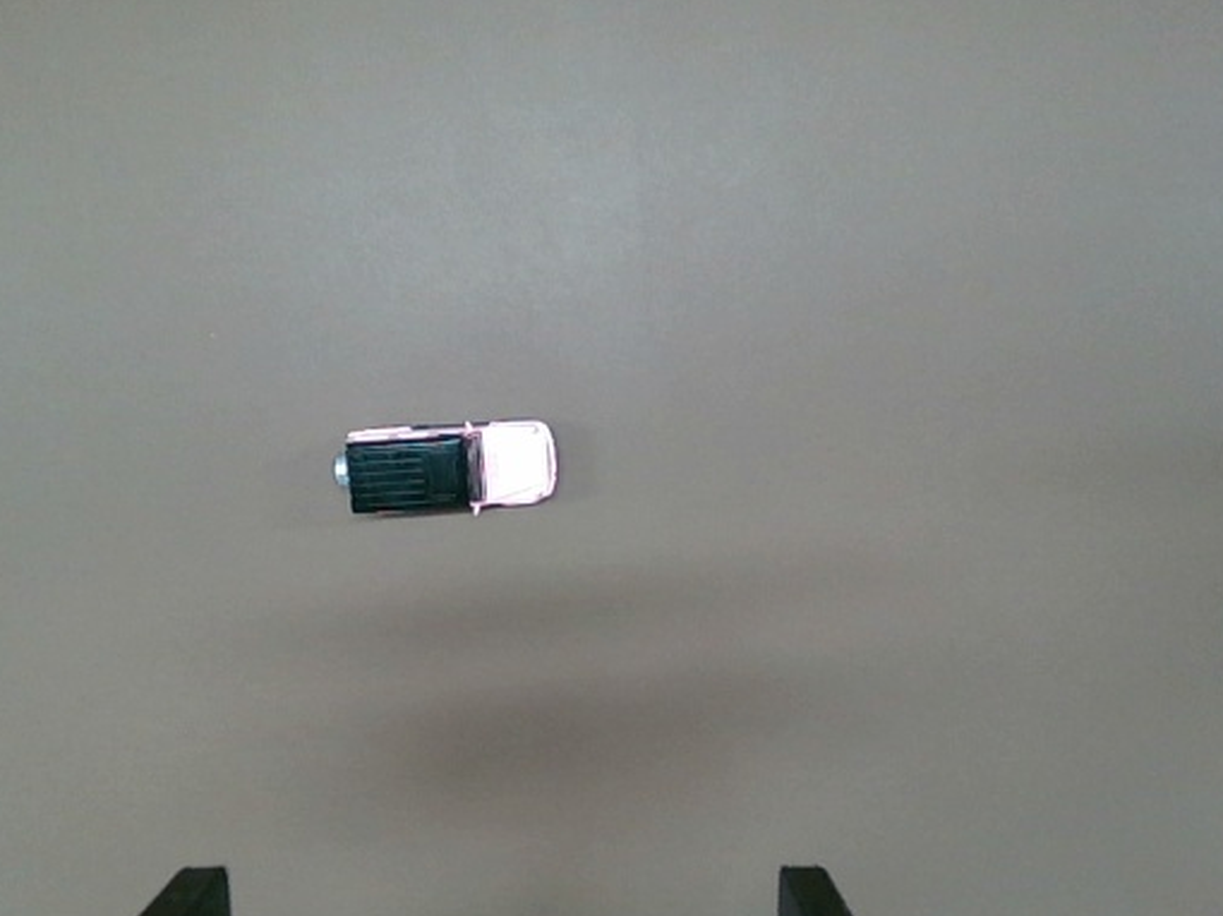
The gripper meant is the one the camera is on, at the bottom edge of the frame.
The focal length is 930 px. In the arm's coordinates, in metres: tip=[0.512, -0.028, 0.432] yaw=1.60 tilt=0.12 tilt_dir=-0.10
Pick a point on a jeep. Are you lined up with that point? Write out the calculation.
Jeep: pixel (449, 468)
Going straight down, the gripper lands at: (559, 490)
Error right in the picture ~ -0.063 m
Error up in the picture ~ 0.020 m
Picture right, in the arm's axes = (cos(yaw), sin(yaw)) = (cos(1.60), sin(1.60)) = (-0.029, 1.000)
Picture up, in the arm's axes = (-sin(yaw), cos(yaw)) = (-1.000, -0.029)
Move = error right * picture right + error up * picture up = -0.063 * (-0.029, 1.000) + 0.020 * (-1.000, -0.029) = (-0.018, -0.064) m
New position = tip + move = (0.512, -0.028) + (-0.018, -0.064) = (0.494, -0.092) m
Length of the move = sqrt((-0.018)**2 + (-0.064)**2) = 0.066 m
Lined up (within 0.02 m)? 0.066 >= 0.02, so no
